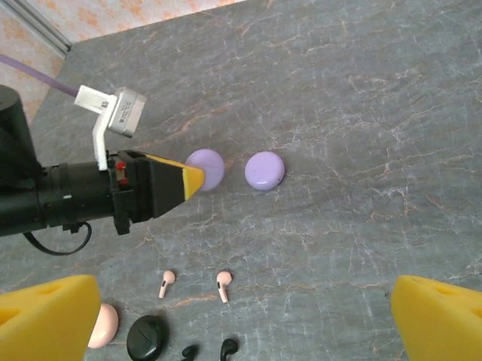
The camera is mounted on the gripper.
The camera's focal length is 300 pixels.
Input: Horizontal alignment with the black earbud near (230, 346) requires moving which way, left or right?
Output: Left.
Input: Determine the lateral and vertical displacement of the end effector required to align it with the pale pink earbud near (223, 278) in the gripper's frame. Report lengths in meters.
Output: Left: 0.023 m / down: 0.171 m.
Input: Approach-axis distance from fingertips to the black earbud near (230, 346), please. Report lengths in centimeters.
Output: Around 12.2 cm.
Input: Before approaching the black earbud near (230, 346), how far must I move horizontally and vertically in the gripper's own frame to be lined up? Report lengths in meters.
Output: Left: 0.014 m / down: 0.208 m.
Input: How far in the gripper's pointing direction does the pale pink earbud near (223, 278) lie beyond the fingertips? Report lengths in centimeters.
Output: Around 17.6 cm.
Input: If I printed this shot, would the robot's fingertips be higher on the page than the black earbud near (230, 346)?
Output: Yes.
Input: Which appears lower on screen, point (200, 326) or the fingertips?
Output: Point (200, 326).
